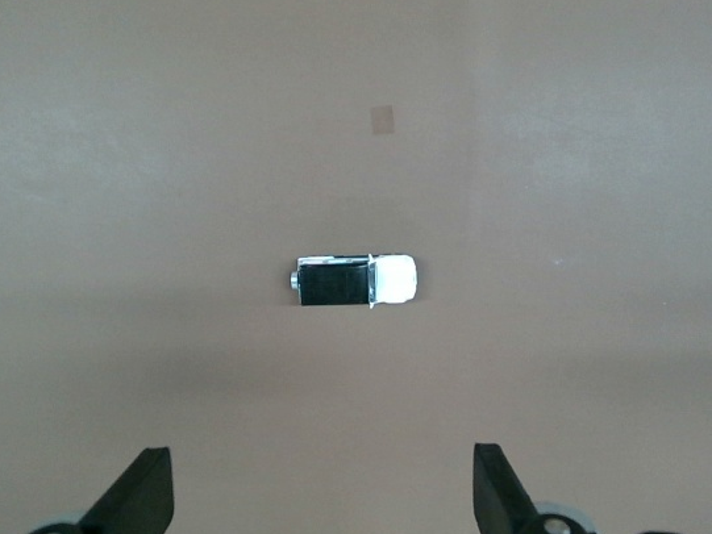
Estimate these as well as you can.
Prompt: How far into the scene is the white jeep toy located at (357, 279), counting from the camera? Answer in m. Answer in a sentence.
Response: Along the camera's viewing axis, the white jeep toy located at (357, 279) is 0.521 m out.

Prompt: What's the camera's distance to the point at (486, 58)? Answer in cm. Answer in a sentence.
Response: Looking through the camera, the point at (486, 58) is about 53.5 cm away.

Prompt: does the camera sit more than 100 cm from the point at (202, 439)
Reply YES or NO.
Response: NO

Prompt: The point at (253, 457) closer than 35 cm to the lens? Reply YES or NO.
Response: NO

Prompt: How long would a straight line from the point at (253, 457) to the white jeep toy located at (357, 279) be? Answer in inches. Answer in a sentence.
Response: As the crow flies, the point at (253, 457) to the white jeep toy located at (357, 279) is 10.0 in.

